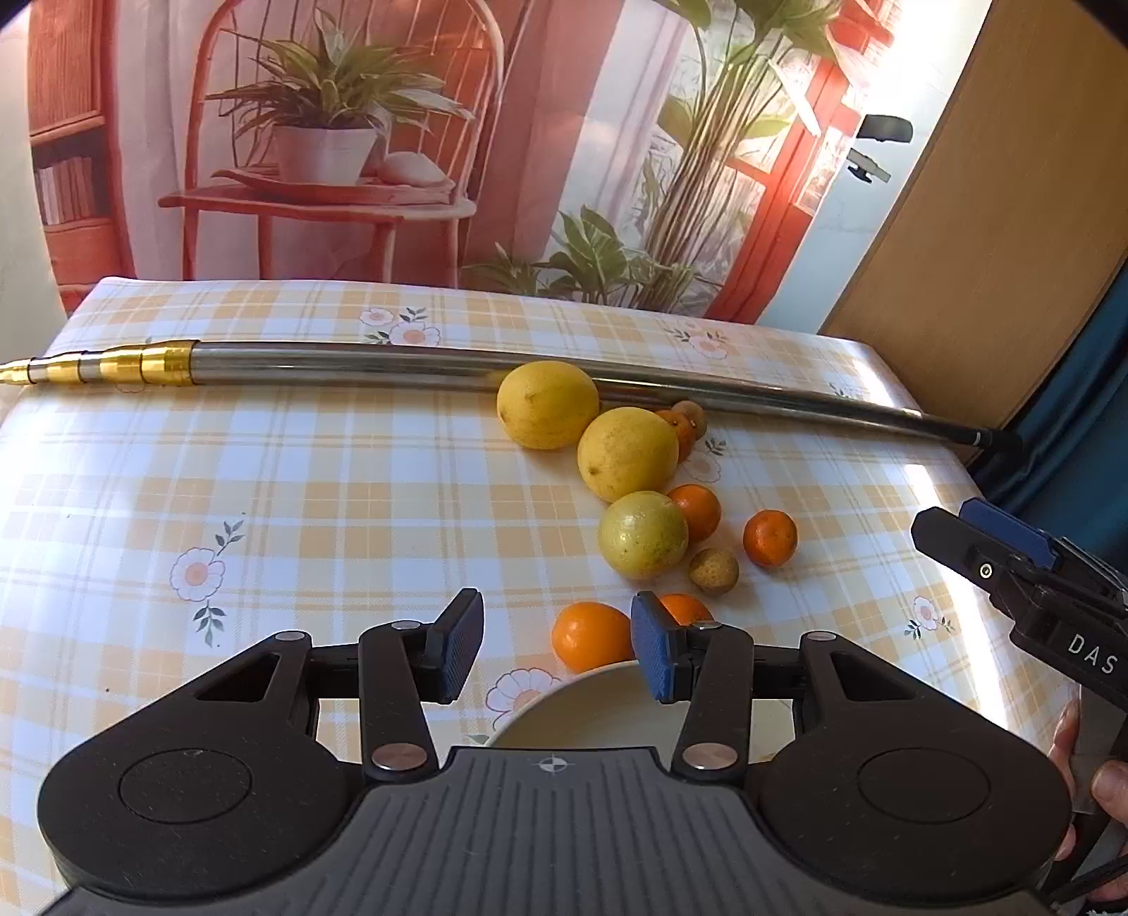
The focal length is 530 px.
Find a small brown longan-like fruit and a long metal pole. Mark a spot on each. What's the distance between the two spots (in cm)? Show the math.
Small brown longan-like fruit: at (714, 571), depth: about 27.9 cm
Long metal pole: at (174, 361), depth: about 27.1 cm
Gap across the image: about 35.8 cm
Depth gap = 27.9 - 27.1 = 0.8 cm
Distance = sqrt(gap across the image^2 + depth gap^2) = sqrt(35.8^2 + 0.8^2) = 35.8 cm
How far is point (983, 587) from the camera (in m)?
0.145
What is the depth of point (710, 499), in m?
0.299
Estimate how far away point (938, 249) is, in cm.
50.5
